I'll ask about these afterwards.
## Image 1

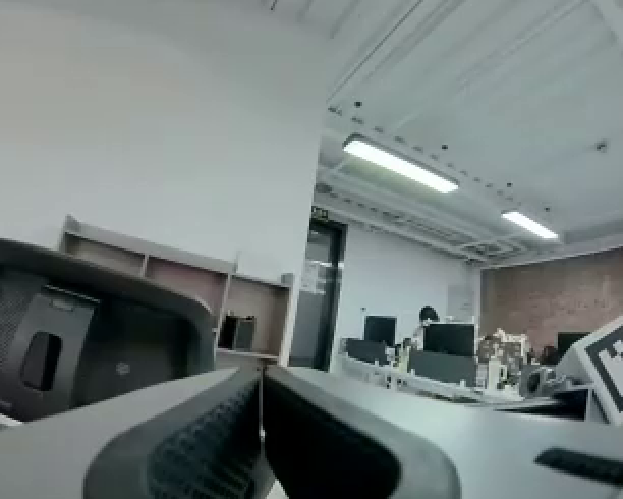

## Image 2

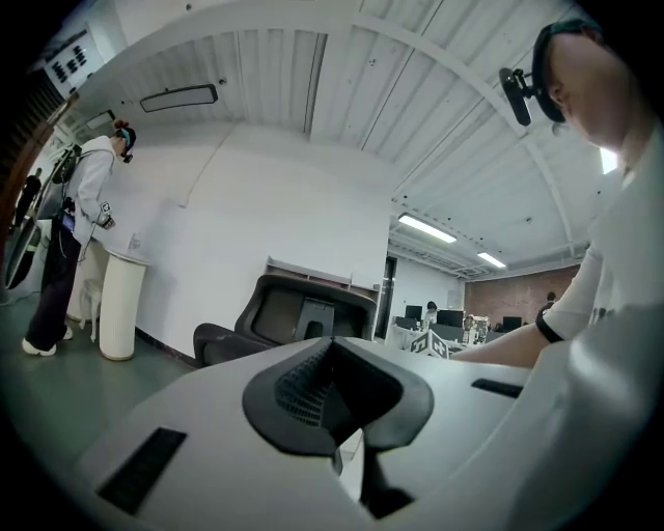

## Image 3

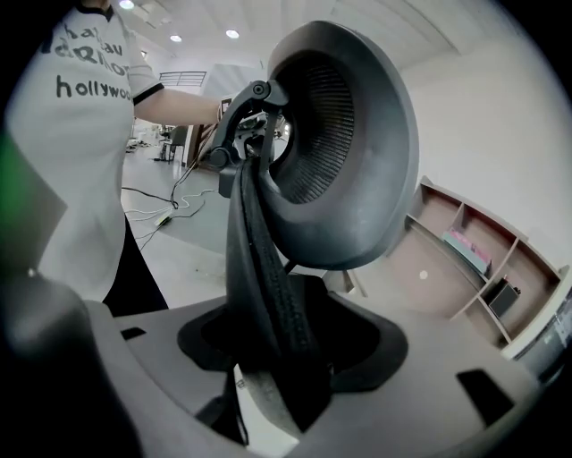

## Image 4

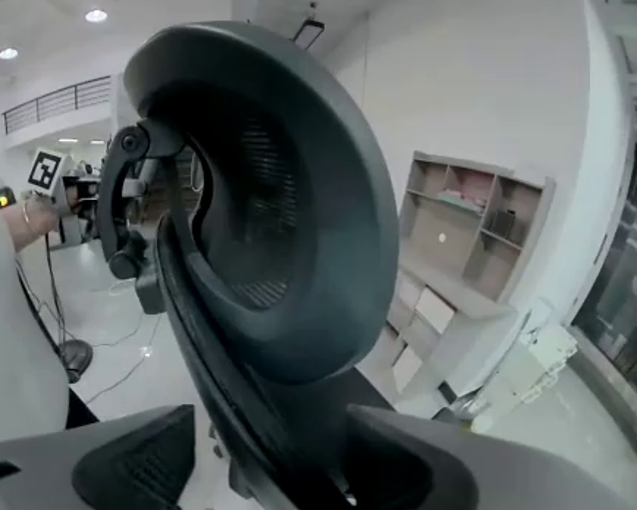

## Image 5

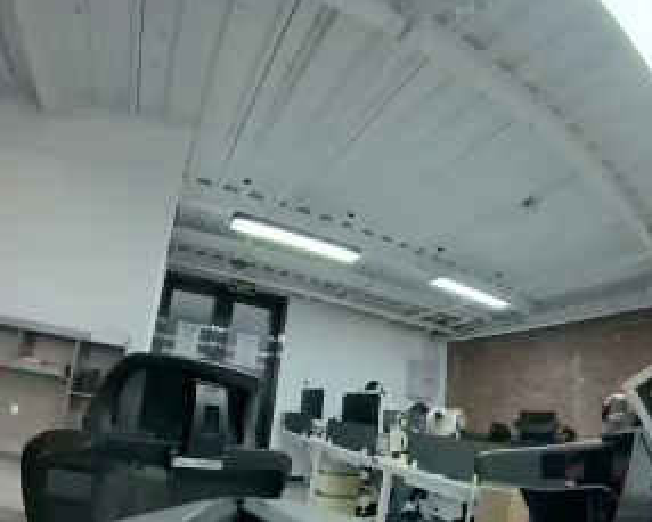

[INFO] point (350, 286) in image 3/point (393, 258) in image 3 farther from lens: point (350, 286) in image 3
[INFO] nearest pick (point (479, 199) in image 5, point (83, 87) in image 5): point (83, 87) in image 5
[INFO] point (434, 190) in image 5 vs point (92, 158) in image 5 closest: point (92, 158) in image 5
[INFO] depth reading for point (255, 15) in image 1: 150 centimetres
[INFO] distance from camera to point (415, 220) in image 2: 206 centimetres
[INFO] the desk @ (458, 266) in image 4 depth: 133 centimetres
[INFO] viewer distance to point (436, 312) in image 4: 100 centimetres
